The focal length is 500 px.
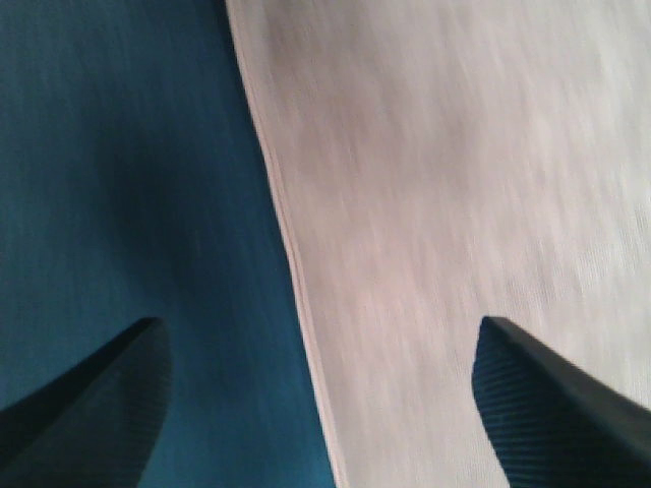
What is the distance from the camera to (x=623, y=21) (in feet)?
0.591

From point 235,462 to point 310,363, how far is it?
0.047 m

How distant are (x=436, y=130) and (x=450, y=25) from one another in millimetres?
35

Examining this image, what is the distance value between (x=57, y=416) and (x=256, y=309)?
10.6 cm

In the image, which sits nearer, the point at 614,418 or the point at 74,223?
the point at 614,418

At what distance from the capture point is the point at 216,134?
0.538 ft

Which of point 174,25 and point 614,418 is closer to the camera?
point 614,418

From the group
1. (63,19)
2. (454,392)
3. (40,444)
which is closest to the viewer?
(40,444)

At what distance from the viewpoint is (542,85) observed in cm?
18.1

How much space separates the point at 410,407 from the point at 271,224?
9.6 cm

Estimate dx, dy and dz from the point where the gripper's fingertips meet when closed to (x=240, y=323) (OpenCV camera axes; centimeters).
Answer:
(-3.0, 0.5, 6.0)

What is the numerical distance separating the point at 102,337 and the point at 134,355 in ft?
0.274

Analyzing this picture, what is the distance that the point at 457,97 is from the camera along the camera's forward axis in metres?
0.177

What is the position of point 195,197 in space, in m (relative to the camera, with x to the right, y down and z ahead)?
(-0.043, -0.008, 0.168)

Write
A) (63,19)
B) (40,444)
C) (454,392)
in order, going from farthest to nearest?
(454,392) > (63,19) > (40,444)

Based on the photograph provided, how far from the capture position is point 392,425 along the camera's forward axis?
0.205 metres

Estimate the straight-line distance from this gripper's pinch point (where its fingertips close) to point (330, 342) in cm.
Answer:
7.1

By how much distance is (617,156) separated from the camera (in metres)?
0.194

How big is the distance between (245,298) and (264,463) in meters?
0.068

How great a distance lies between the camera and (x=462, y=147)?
0.182 meters

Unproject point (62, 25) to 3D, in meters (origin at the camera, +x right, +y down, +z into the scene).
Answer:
(-0.076, -0.057, 0.148)

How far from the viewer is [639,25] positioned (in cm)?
18.1

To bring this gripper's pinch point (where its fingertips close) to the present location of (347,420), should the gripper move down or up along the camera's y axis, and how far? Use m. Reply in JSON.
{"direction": "down", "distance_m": 0.047}

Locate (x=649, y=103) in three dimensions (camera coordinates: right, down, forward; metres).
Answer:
(0.122, -0.045, 0.190)

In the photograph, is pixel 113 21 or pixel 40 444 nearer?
pixel 40 444

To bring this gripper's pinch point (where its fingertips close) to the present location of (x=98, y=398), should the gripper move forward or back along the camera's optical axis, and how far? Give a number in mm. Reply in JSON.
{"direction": "back", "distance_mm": 37}

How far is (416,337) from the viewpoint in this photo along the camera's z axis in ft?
0.647
